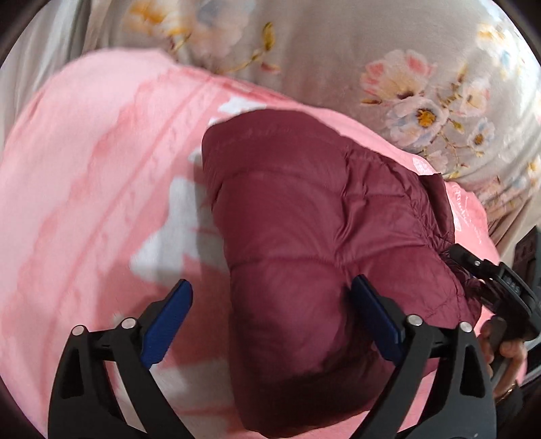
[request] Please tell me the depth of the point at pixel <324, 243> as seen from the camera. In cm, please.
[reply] Approximately 11.3 cm
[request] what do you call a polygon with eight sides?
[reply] it's called an octagon.
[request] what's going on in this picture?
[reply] a black gripper with two padded fingers is in front of a bunched-up maroon item, with pink and flowered fabric behind it.
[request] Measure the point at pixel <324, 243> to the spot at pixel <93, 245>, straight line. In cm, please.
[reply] Approximately 18.9 cm
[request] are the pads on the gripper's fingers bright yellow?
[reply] no, the pads are dark blue.
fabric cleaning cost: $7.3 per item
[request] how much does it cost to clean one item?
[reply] $7.3 per item
